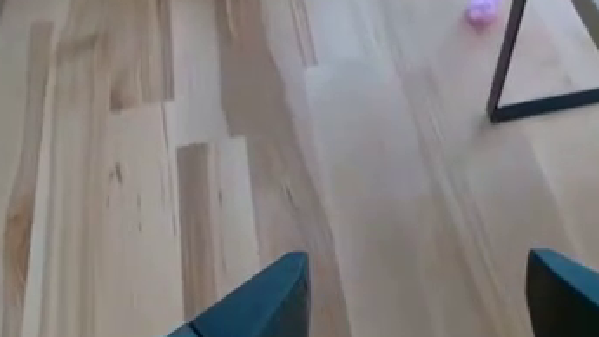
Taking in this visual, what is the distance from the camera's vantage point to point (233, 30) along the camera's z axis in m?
0.423

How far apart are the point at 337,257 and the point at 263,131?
102 mm

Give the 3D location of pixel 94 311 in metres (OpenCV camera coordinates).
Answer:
(-0.111, 0.079, 0.325)

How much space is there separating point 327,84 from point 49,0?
232mm

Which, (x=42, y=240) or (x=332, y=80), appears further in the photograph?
(x=332, y=80)

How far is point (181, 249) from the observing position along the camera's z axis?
0.337m

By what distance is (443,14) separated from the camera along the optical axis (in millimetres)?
405

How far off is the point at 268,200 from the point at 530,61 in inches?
7.96

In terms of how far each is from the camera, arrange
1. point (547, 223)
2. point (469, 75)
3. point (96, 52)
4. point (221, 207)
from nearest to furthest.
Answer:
point (547, 223)
point (221, 207)
point (469, 75)
point (96, 52)

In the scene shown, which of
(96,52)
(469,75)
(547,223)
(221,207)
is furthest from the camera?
(96,52)

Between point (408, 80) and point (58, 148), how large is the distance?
0.233 meters

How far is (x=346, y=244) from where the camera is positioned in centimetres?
32.4

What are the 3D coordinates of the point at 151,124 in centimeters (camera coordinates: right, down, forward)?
(-9.5, -2.9, 38.7)

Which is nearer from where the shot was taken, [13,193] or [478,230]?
[478,230]

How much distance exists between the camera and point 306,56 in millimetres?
402

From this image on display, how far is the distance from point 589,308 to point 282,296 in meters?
0.045

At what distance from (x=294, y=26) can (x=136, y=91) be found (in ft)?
0.390

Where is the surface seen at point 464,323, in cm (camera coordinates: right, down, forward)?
(8.8, 8.3, 29.1)

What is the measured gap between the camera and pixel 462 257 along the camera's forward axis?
0.309 metres

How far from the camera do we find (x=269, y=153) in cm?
36.3

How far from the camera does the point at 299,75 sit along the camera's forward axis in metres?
0.393

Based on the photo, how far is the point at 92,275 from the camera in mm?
336
